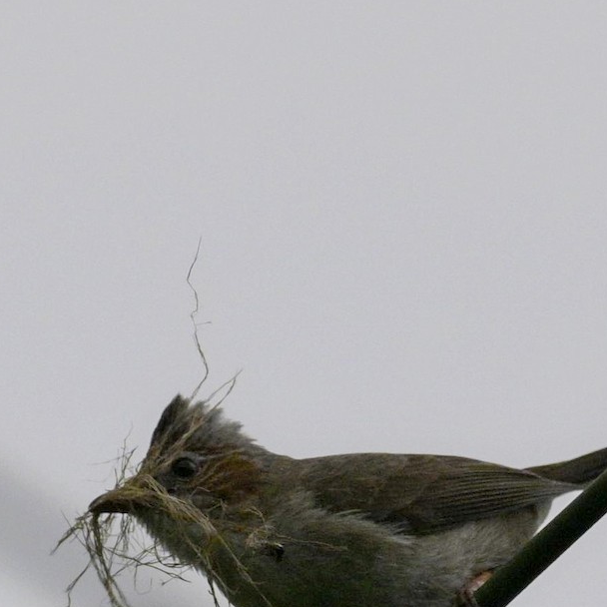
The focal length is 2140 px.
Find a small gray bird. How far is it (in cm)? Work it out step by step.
Location: (333, 527)
Edges: (89, 507), (520, 541)
Size in pixels = √((520 − 89)² + (541 − 507)²) = 432 px
Physical size ≈ 9.3 cm
Depth = focal length × physical size / size in pixels = 2140 × 9.3 / 432 = 46.1 cm
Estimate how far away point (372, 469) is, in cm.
48.7
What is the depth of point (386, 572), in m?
0.45
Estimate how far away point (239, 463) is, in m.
0.48
